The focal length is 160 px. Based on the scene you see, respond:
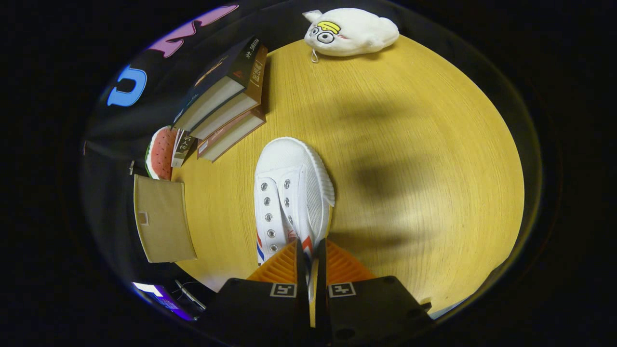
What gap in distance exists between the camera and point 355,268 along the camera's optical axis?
88 mm

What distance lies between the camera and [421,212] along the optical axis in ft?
0.454

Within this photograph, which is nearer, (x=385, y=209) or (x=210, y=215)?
(x=385, y=209)

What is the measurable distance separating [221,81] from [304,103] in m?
0.134

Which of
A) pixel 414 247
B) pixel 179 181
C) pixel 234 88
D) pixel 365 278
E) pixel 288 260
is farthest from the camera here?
pixel 179 181

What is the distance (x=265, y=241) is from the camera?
0.143 metres

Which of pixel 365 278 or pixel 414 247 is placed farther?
pixel 414 247

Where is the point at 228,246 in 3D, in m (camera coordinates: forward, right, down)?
(0.257, -0.168, 0.154)

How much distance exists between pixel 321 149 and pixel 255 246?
0.651ft

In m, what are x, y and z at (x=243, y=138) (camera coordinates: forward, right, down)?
(0.268, -0.131, -0.089)

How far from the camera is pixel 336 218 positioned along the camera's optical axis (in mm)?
178

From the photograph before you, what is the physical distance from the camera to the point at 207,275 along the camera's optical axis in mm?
304

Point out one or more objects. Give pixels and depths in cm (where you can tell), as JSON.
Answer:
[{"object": "white canvas sneaker", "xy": [289, 193], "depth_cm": 14.8}, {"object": "white plush toy", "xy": [351, 31]}, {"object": "wooden table", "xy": [409, 144], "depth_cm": 15.3}]

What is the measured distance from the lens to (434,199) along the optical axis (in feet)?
0.438

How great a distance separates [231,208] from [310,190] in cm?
19.3

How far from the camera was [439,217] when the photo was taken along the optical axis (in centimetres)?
12.7

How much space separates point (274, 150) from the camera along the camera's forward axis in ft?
0.556

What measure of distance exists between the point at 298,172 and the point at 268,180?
0.118 feet
